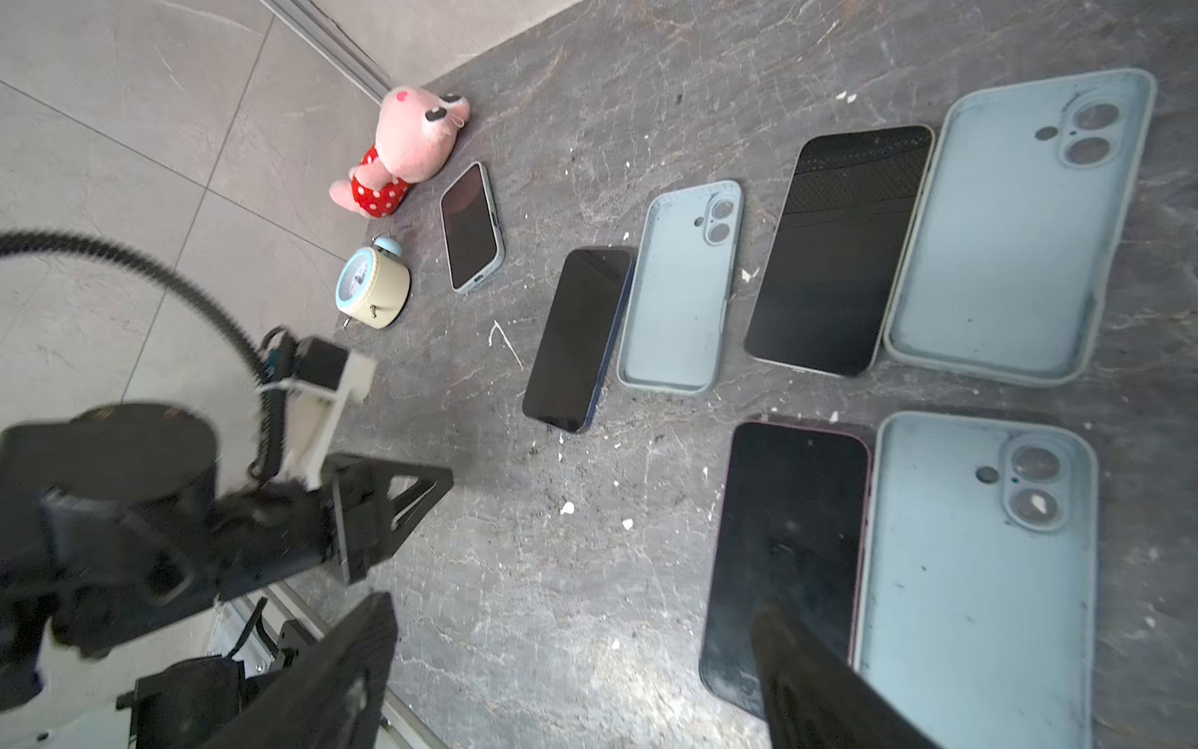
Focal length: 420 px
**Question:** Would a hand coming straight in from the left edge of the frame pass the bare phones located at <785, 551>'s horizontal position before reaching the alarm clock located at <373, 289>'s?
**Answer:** no

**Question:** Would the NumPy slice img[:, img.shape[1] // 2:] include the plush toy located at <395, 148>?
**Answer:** no

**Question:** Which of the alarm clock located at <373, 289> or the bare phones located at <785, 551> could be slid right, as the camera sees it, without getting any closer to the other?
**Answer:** the bare phones

